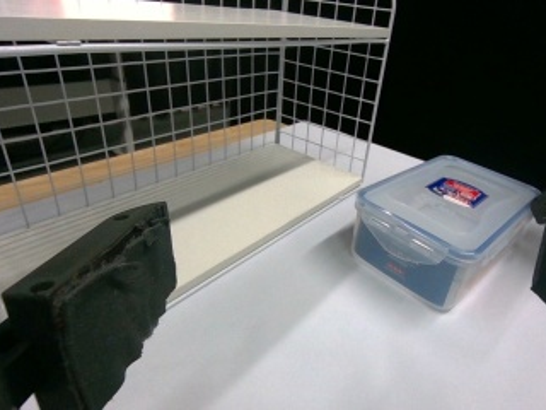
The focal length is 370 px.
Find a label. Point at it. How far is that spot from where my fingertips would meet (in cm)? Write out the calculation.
Where the fingertips would meet: at (350, 229), depth ≈ 11.4 cm
Label: at (451, 188), depth ≈ 36.8 cm
Forward = object depth - fingertip depth = 36.8 - 11.4 = 25.4 cm
Right of the fingertips ≈ 12.2 cm
Down from the fingertips ≈ -2.4 cm
Total distance = √(forward² + right² + down²) = √(25.4² + 12.2² + (-2.4)²) = 28.3 cm
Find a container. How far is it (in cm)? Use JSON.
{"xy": [442, 214], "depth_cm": 32.5}
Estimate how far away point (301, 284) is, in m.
0.326
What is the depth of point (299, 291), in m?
0.317
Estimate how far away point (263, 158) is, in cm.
51.7
